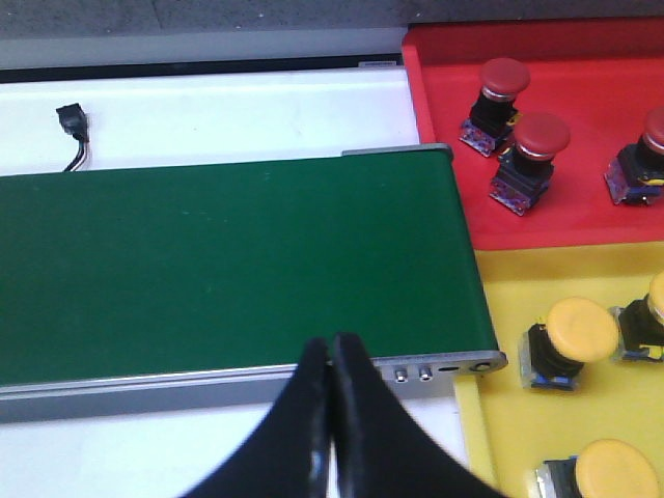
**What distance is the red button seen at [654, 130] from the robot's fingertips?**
Roughly 34.6 centimeters

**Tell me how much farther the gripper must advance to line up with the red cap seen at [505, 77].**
Roughly 30.9 centimeters

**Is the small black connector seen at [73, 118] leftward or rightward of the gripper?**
Left

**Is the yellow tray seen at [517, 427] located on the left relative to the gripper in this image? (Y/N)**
N

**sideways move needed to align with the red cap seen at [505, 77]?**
12.8 centimeters to the right

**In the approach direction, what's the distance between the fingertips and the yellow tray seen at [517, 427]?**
Roughly 16.5 centimeters

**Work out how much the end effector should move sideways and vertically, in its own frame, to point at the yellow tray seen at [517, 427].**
11.5 centimeters to the right; 15.6 centimeters down

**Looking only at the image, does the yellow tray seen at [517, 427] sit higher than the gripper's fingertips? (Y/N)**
N

